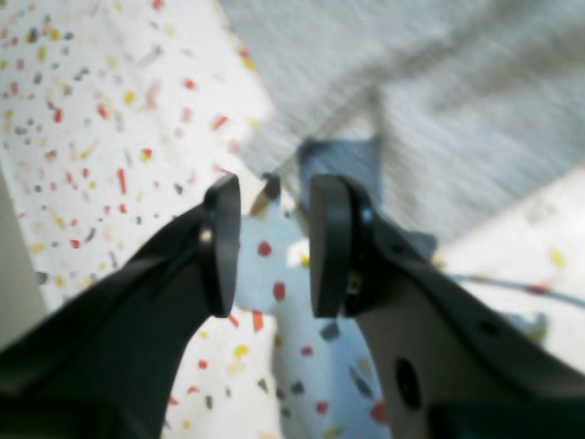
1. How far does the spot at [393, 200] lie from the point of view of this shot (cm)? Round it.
Approx. 16 centimetres
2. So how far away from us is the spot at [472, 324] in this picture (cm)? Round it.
Approx. 6 centimetres
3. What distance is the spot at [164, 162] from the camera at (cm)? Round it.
Approx. 23 centimetres
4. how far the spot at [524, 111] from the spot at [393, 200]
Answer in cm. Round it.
Approx. 6 centimetres
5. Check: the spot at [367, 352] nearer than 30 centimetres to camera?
Yep
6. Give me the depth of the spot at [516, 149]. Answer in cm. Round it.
Approx. 13 centimetres
